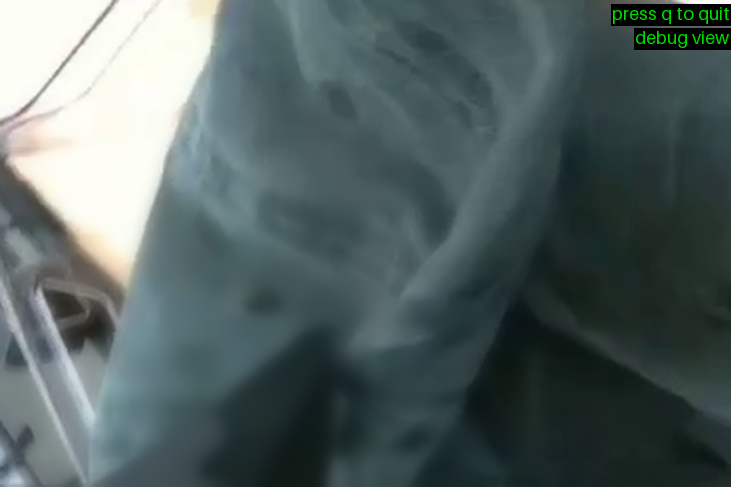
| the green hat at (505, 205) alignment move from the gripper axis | Right by 0.6 centimetres, up by 3.0 centimetres. |
